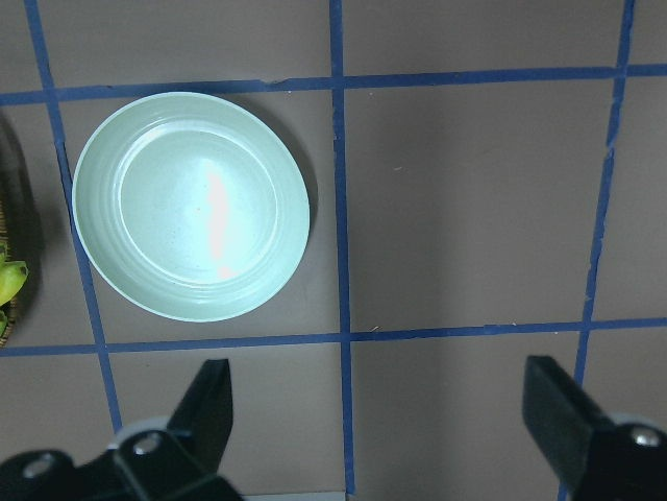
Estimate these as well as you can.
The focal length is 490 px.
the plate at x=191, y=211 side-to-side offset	152 millimetres to the left
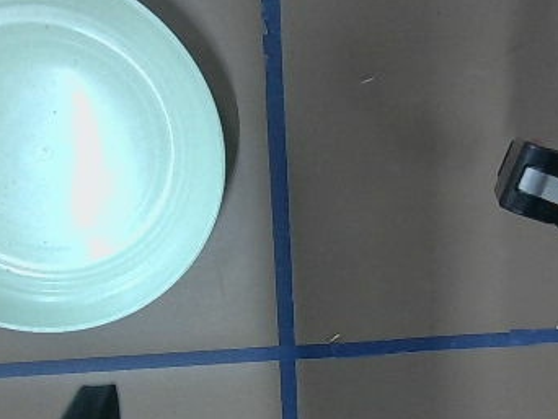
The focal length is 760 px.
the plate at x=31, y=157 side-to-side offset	161 millimetres to the left
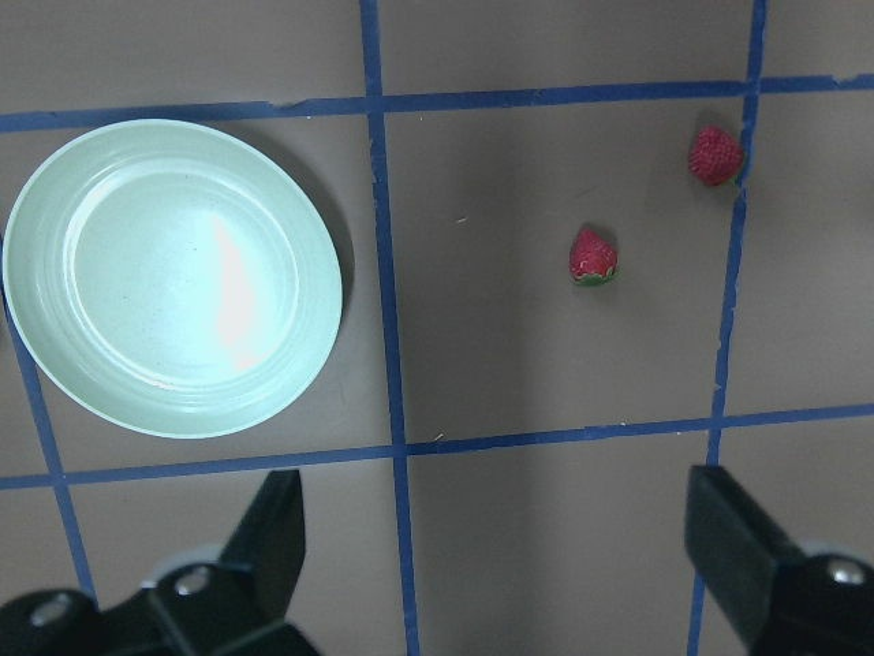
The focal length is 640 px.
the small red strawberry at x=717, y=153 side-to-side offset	148 millimetres to the right
